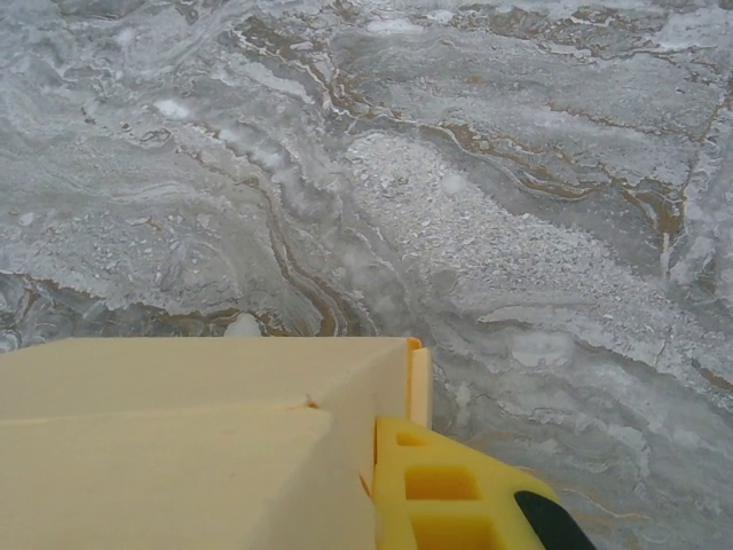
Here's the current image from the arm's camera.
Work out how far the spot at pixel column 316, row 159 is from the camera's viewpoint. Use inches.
10.0 in.
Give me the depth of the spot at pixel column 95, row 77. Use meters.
0.335 m.
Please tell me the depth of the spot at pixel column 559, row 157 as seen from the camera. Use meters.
0.222 m.
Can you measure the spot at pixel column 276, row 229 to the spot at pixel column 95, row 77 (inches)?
8.8 in.
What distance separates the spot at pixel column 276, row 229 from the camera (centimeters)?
23.7 cm.
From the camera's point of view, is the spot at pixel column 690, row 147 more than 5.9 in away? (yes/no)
Yes.
